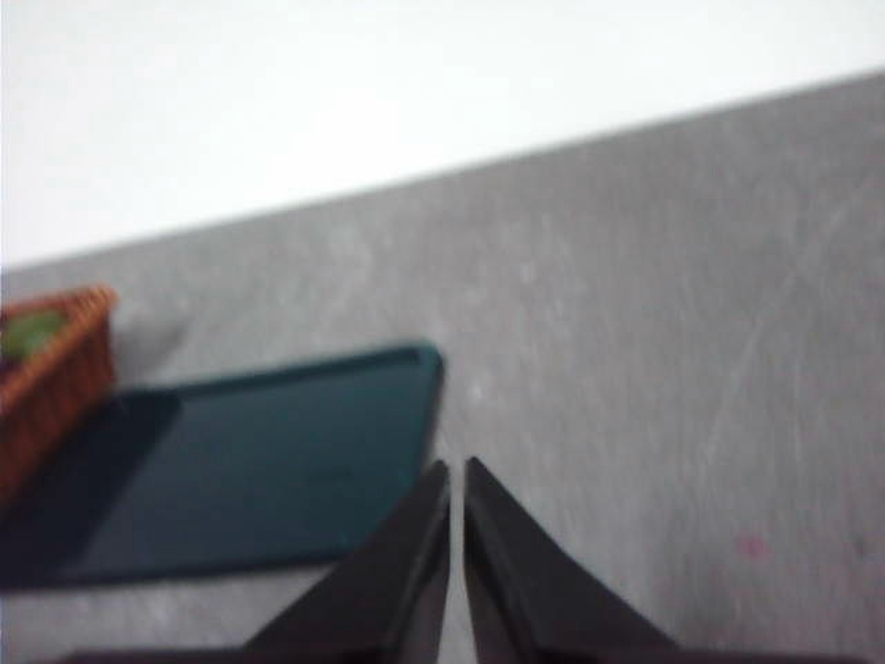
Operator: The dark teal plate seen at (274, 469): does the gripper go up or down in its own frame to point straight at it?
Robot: Down.
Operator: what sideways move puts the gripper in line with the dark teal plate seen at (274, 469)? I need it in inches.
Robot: Left 4.0 in.
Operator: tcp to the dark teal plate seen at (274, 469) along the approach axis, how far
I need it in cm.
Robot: Approx. 19.3 cm.
